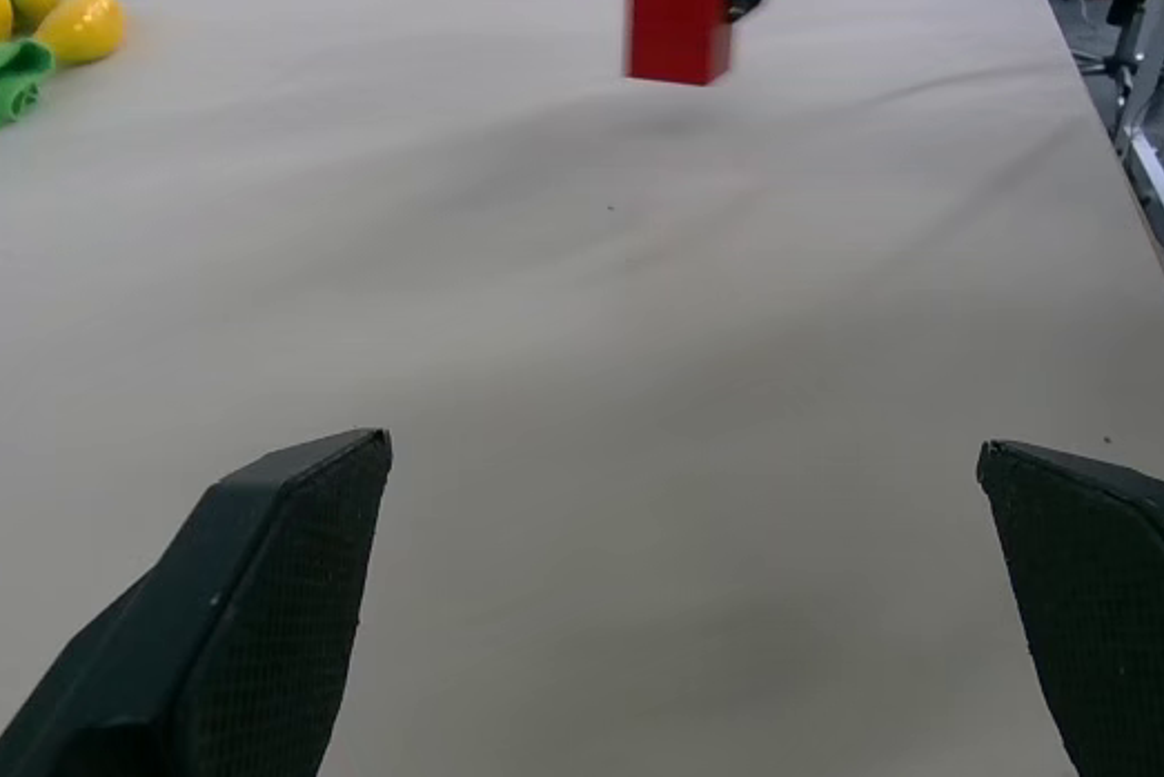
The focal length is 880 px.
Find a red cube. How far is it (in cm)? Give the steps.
Location: (677, 41)
Endpoints: (631, 9), (727, 16)
Apparent span = sqrt((727 - 631)^2 + (16 - 9)^2) = 96 px
Actual span ≈ 3.0 cm
Distance from the camera = focal length * actual span / apparent span = 880 * 3.0 / 96 = 27.5 cm
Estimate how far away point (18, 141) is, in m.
0.45
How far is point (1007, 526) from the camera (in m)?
0.10
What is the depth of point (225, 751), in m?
0.06
